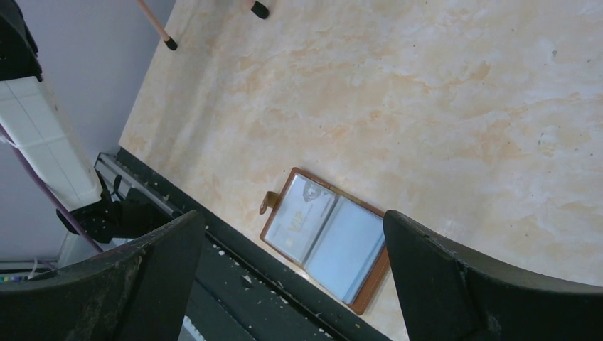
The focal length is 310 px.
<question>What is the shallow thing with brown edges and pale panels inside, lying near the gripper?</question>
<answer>It looks like a shallow wooden box or tray with a light grey, divided interior.</answer>
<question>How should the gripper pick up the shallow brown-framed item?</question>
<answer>Close the fingers gently on its opposite outer edges and lift it level, avoiding the small tab sticking out at one corner.</answer>
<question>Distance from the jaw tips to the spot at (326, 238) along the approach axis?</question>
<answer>86 mm</answer>
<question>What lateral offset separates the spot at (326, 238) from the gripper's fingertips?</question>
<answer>Right: 32 mm</answer>
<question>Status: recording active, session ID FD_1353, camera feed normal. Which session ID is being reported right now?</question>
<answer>Session ID FD_1353</answer>
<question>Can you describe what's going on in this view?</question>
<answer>A gripper with two dark fingers is held above a beige, marbled surface with a shallow brown-edged box on it. A dark strip runs along the edge of the surface, and a white and black device stands at the left. Two thin legs with black tips rest on the surface near the top.</answer>
